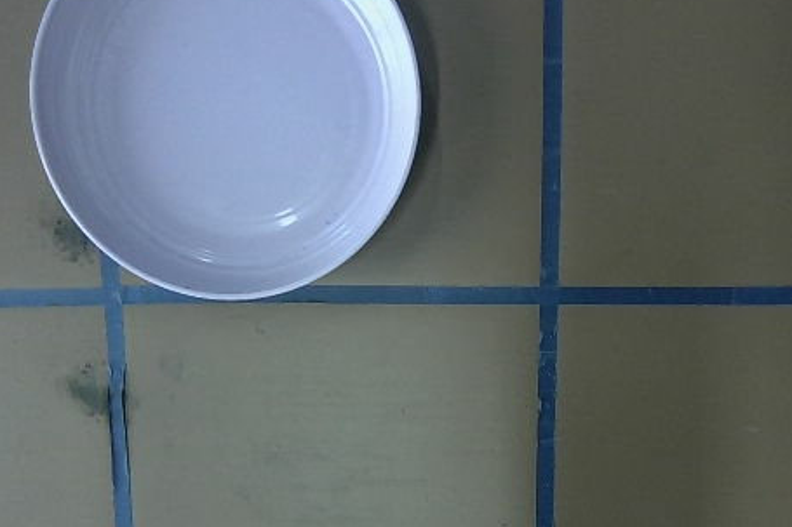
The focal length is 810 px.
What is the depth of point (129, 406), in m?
0.453
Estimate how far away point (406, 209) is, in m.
0.430
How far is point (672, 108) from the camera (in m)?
0.415
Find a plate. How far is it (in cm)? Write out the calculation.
Pixel: (225, 93)
Edges: (32, 108), (418, 108)
Span in the image = 418 - 32 = 386 px
True span ≈ 19.6 cm
Depth = focal length × true span / span in the image = 810 × 19.6 / 386 = 41.1 cm
